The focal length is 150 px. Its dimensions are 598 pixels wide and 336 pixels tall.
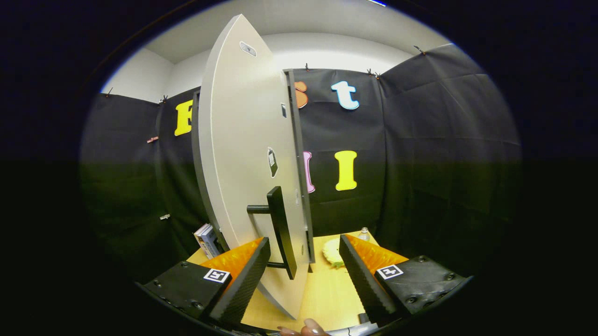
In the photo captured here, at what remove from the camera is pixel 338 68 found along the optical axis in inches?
34.13

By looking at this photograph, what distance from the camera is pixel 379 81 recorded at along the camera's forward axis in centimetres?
84.6

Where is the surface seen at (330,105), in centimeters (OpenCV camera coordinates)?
(18.4, -52.0, 90.9)

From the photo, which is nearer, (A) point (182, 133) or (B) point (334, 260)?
(B) point (334, 260)

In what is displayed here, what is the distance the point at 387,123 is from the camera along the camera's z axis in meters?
0.907

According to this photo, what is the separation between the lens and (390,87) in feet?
2.490

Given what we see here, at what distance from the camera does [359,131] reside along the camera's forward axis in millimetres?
947

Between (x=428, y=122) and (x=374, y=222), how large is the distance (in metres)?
0.937

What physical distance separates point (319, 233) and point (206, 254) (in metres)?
0.809

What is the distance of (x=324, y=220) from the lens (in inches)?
41.98

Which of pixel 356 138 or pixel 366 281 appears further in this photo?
pixel 356 138

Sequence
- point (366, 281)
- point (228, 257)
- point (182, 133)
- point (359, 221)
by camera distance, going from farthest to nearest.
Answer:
point (359, 221) > point (182, 133) > point (228, 257) > point (366, 281)

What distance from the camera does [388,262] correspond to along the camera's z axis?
0.256 feet

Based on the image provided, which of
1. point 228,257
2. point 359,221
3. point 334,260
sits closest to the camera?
point 228,257

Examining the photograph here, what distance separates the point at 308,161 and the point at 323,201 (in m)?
0.332

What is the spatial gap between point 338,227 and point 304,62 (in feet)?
4.825

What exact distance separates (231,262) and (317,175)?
924 millimetres

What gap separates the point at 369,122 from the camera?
93.5cm

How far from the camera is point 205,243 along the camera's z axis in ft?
1.835

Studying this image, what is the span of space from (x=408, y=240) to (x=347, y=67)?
4.934 ft

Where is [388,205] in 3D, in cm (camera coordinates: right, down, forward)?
(63.8, 26.4, 99.3)

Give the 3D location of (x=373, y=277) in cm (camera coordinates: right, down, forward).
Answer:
(4.3, 7.3, 6.5)

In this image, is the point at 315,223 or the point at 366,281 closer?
the point at 366,281
